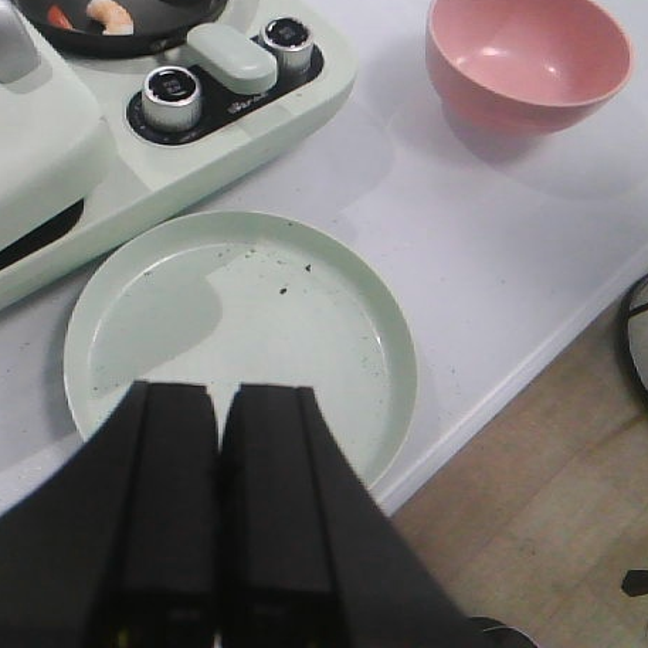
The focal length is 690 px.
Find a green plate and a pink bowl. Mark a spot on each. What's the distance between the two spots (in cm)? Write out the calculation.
Green plate: at (220, 299), depth ≈ 40.1 cm
Pink bowl: at (526, 58), depth ≈ 52.2 cm
Gap in the image plane ≈ 28.7 cm
Depth gap = 52.2 - 40.1 = 12.1 cm
Total distance = sqrt(gap in the image plane^2 + depth gap^2) = sqrt(28.7^2 + 12.1^2) = 31.1 cm
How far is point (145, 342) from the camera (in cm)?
38.3
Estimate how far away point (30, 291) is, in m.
0.367
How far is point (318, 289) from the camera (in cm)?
40.9
